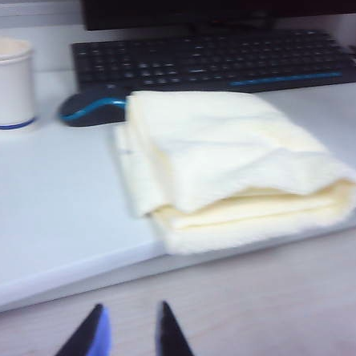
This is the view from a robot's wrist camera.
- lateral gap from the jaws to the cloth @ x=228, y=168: right 6 cm
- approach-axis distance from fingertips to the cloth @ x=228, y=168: 20 cm
